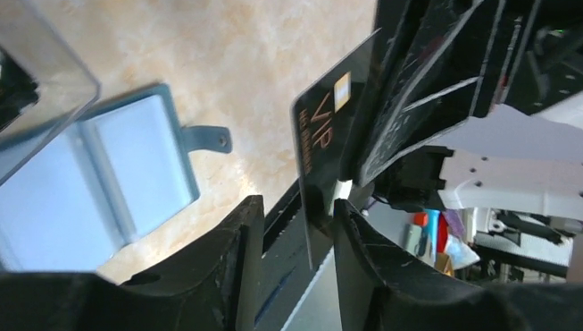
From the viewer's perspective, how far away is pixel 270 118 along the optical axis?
421 mm

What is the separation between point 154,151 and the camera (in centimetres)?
29.7

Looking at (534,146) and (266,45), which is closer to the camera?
(266,45)

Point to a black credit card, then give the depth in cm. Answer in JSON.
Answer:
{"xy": [323, 136], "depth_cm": 13.2}

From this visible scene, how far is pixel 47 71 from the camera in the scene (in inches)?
9.13

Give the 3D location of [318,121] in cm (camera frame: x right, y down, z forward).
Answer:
(0.9, -1.5, 12.7)

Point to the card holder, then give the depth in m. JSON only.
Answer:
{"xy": [89, 176], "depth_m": 0.263}

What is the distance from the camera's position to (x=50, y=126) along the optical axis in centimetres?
23.8

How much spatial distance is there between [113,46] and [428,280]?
0.263m

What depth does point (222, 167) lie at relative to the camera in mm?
371

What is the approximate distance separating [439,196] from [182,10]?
14.56 inches

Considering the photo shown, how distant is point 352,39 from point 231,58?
0.251 metres

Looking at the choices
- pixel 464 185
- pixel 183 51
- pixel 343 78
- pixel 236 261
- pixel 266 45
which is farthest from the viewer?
pixel 464 185

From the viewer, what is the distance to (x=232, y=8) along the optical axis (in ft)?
1.143

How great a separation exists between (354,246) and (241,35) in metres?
0.310

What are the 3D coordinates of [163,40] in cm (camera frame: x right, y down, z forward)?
(-9.8, -9.6, 29.5)

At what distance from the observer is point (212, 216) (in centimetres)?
36.9

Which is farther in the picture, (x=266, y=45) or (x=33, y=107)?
(x=266, y=45)

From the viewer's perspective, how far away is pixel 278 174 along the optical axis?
0.449 meters
